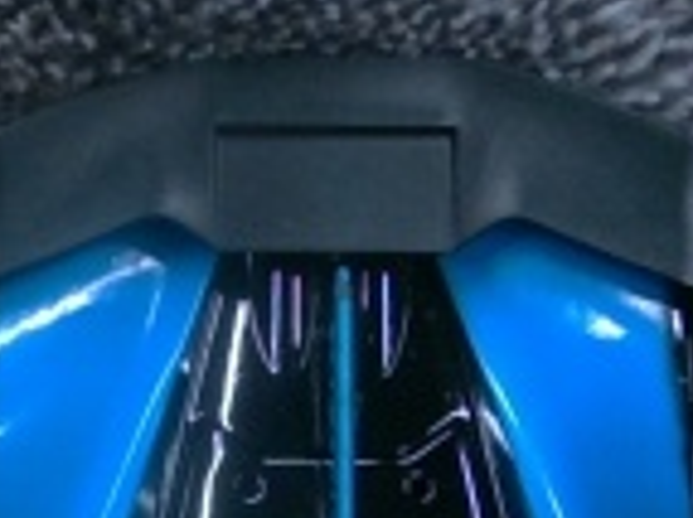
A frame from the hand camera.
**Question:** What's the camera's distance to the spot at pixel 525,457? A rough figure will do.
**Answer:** It's 8 centimetres away.

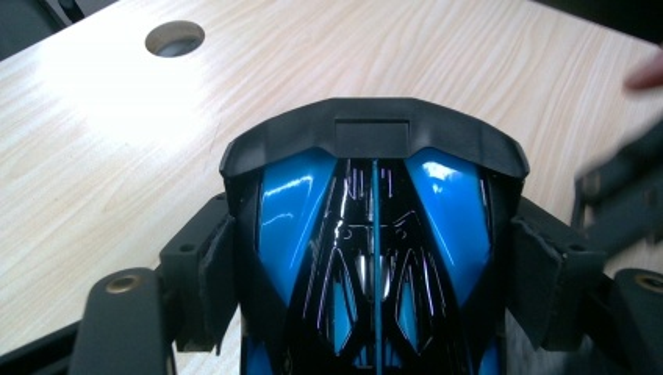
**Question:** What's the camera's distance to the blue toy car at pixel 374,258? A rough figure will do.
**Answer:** It's 7 centimetres away.

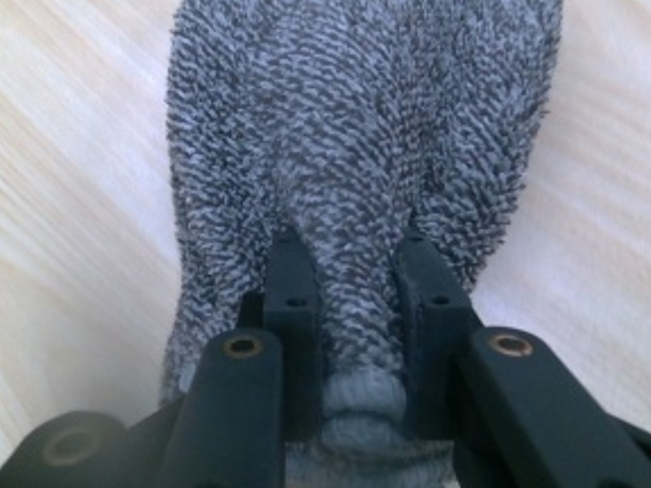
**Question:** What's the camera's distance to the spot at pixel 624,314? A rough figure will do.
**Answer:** It's 12 centimetres away.

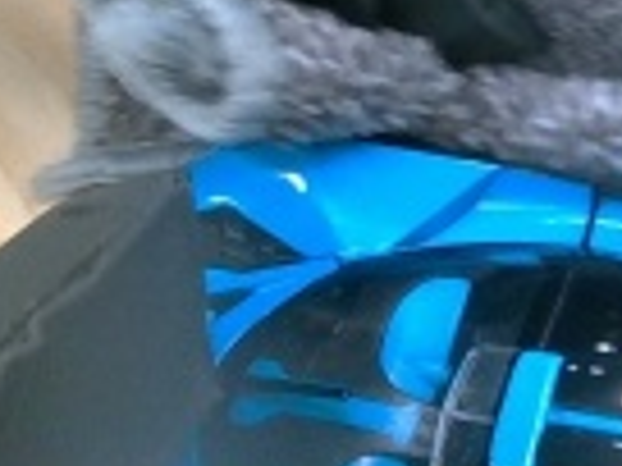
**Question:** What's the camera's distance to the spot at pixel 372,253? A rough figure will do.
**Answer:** It's 10 centimetres away.

